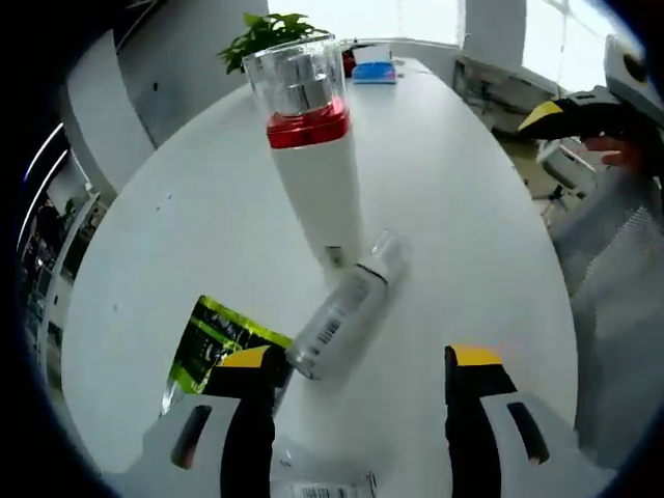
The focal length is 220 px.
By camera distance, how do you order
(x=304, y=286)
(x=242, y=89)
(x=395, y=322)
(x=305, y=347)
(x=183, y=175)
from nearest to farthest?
1. (x=305, y=347)
2. (x=395, y=322)
3. (x=304, y=286)
4. (x=183, y=175)
5. (x=242, y=89)

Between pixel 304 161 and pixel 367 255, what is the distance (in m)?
0.09

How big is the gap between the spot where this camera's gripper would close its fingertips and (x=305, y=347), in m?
0.03

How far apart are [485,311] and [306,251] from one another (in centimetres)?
16.5

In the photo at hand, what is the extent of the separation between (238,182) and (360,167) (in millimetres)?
179

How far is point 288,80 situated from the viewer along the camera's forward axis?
64mm

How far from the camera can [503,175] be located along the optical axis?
0.800 ft

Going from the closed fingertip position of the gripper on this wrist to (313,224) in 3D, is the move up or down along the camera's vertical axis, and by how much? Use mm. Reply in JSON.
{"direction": "up", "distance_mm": 69}

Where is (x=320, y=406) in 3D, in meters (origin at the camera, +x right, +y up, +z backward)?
(-0.024, -0.106, -0.127)

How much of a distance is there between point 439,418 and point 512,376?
6.8 cm

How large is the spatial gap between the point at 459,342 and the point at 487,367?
0.07 metres

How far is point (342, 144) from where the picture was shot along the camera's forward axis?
9.0cm

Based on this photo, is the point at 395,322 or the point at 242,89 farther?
the point at 242,89

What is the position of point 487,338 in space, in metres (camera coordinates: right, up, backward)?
(0.104, -0.065, -0.141)

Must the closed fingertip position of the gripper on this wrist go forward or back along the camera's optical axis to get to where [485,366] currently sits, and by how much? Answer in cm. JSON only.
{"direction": "back", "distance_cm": 4.9}

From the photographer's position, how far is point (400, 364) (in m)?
0.14

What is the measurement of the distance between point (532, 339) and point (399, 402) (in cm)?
12.5

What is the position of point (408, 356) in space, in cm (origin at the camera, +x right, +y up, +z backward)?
(3.9, -7.2, -14.3)

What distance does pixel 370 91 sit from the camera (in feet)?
1.53

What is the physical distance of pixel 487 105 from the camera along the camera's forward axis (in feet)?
4.30

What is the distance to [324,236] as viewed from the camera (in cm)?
13.7

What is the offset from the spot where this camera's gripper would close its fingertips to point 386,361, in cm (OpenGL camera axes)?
(2.6, -2.5, -1.8)

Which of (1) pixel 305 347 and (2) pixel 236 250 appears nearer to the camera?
(1) pixel 305 347

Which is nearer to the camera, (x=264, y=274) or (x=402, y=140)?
(x=264, y=274)

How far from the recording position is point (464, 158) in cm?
26.7

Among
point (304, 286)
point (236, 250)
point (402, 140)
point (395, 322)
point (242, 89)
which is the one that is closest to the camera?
point (395, 322)

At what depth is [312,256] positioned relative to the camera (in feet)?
0.64
